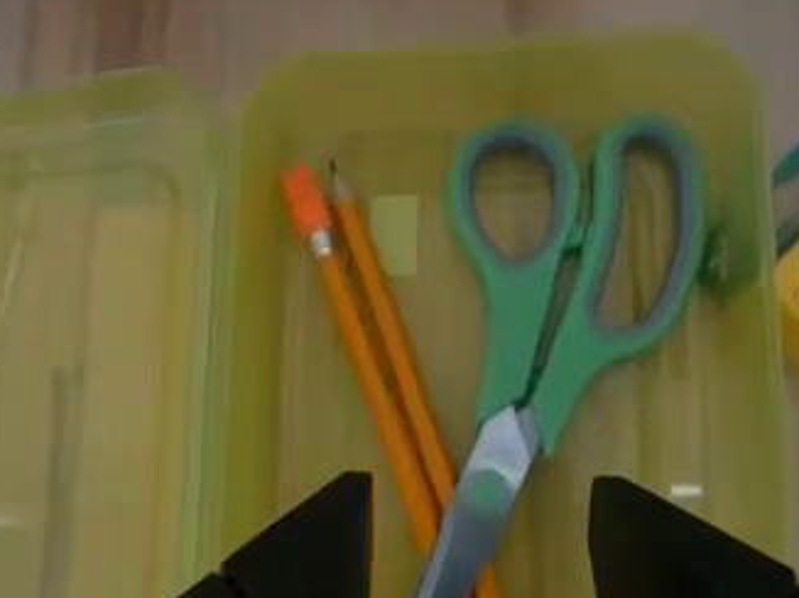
If I put my fingers on the right side of the green-handled scissors at (x=545, y=363), from the camera's view, are they between the green-handled scissors at (x=545, y=363) and the orange pencil at (x=305, y=194)?

No

If you cropped inward from the right edge of this photo, which would be cut off first, the green-handled scissors at (x=545, y=363) or the orange pencil at (x=305, y=194)?

The green-handled scissors

